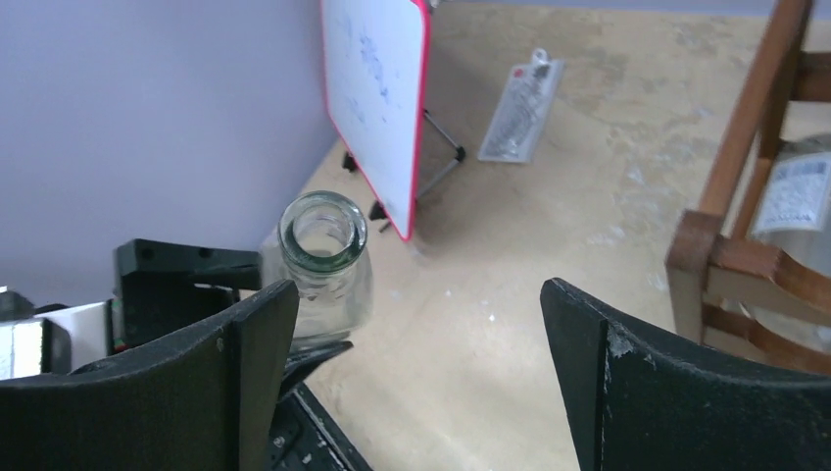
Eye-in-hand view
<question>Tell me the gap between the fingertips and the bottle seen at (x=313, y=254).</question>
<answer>Approx. 1.6 inches.</answer>
